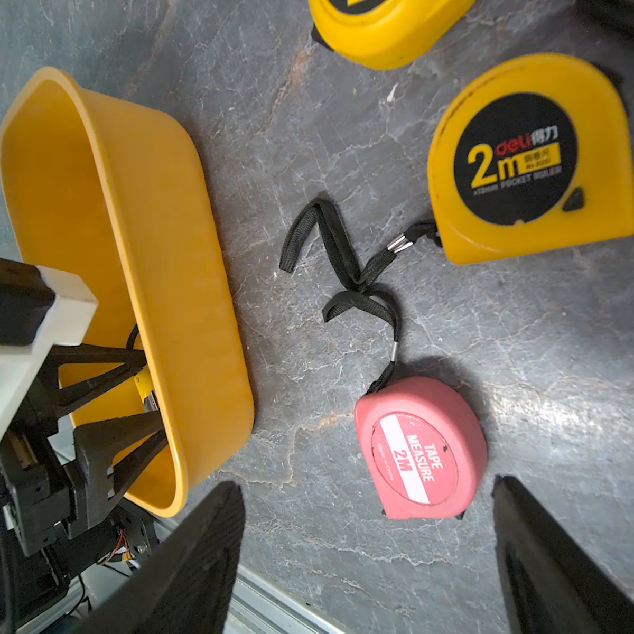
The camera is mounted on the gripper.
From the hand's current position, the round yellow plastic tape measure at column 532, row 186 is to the right.
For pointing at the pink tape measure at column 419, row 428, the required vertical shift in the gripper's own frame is down.
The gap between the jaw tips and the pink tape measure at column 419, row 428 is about 6.5 centimetres.
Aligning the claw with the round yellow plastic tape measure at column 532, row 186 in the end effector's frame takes 5.0 centimetres to the right and 7.0 centimetres up.
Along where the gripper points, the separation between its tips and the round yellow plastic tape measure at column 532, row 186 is 4.9 centimetres.
